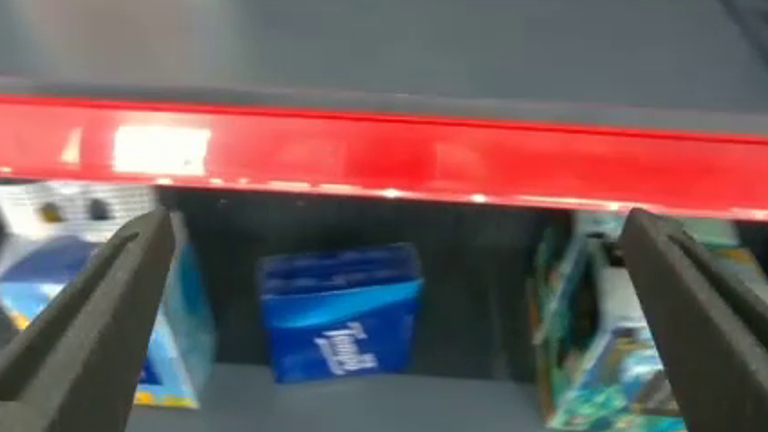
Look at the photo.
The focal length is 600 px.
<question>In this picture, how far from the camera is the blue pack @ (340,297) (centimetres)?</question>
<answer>57.0</answer>
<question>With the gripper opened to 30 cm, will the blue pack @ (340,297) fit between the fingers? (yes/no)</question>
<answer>yes</answer>
